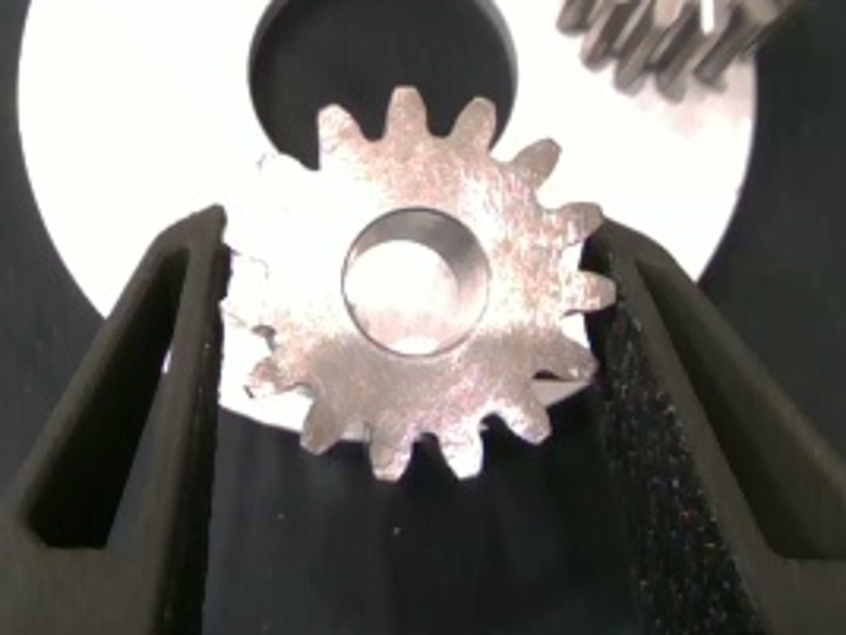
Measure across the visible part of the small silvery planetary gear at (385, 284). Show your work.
Actual size ≈ 4.0 cm
Endpoints: (232, 284), (610, 284)
Apparent size = 610 - 232 = 378 px
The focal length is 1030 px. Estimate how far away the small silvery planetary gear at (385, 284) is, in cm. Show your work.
Depth = focal length × actual size / apparent size = 1030 × 4.0 / 378 = 10.9 cm
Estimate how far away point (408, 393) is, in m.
0.105
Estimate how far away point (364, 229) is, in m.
0.108
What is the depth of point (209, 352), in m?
0.102
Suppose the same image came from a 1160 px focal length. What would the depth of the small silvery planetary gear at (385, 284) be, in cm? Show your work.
Depth = focal length × actual size / apparent size = 1160 × 4.0 / 378 = 12.3 cm
